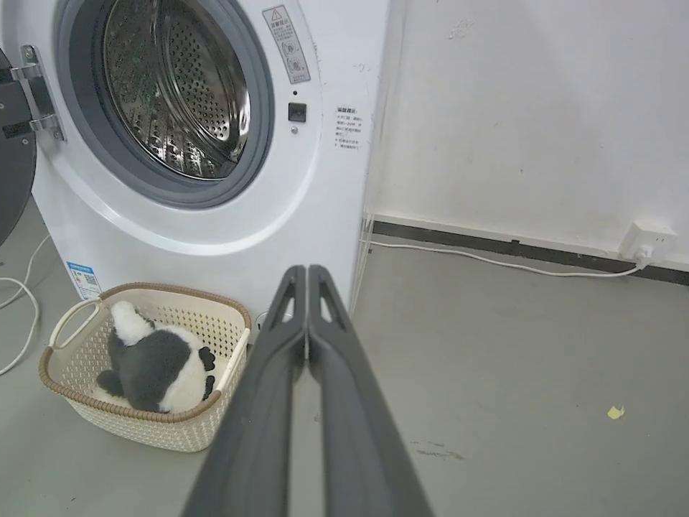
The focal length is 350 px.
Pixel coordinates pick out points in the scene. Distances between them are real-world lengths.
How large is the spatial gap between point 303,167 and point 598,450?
677 mm

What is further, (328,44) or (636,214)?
(636,214)

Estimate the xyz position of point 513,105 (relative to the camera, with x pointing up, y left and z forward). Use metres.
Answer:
(0.353, -0.387, 0.853)

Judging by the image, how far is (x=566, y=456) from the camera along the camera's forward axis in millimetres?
620

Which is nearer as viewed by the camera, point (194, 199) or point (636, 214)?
point (194, 199)

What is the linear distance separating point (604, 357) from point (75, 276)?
1142 mm

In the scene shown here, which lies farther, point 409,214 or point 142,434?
point 409,214

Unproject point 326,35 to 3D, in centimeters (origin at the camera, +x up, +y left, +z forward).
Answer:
(23.4, 1.9, 36.3)

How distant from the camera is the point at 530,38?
0.772 metres

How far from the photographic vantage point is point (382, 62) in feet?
1.223

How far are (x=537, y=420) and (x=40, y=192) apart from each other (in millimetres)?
992

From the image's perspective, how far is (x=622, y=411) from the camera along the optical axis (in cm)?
69.7

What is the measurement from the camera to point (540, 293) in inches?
37.69

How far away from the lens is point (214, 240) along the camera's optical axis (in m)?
0.568

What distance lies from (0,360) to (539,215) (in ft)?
4.303

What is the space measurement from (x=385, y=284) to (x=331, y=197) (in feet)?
1.660

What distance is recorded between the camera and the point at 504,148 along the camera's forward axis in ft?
2.985

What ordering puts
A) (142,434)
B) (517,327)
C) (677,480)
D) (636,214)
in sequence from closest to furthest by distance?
(142,434) → (677,480) → (517,327) → (636,214)

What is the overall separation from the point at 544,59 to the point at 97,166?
3.008ft

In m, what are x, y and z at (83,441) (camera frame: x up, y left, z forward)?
(-0.308, 0.433, 0.527)

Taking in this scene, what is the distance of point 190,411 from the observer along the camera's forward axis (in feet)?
1.462

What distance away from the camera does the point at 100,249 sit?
61.9 cm

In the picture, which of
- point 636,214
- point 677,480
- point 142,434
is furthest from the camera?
point 636,214
